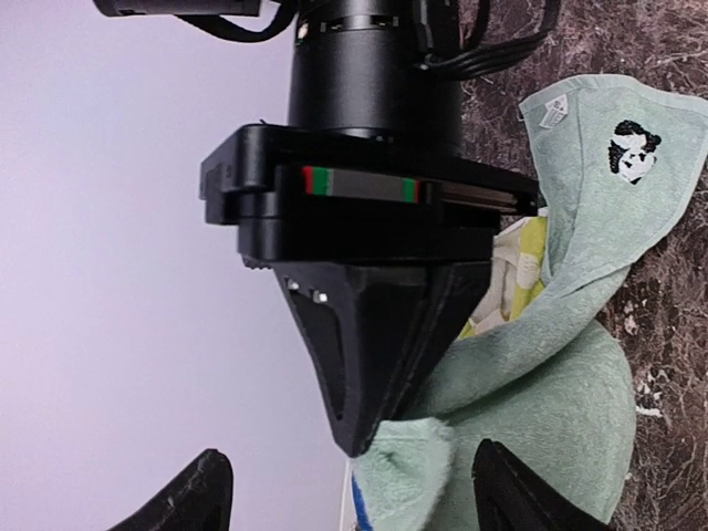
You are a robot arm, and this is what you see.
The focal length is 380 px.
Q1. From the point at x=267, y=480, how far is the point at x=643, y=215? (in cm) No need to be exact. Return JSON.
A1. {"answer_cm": 57}

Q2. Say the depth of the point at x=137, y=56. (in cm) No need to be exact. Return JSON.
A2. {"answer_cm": 54}

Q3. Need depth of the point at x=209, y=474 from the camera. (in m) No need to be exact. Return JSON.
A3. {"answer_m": 0.08}

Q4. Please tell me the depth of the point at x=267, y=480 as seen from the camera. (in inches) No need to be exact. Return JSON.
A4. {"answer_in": 20}

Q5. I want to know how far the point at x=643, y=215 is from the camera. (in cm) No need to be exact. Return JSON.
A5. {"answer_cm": 24}

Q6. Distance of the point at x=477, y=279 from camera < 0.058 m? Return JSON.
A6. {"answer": false}

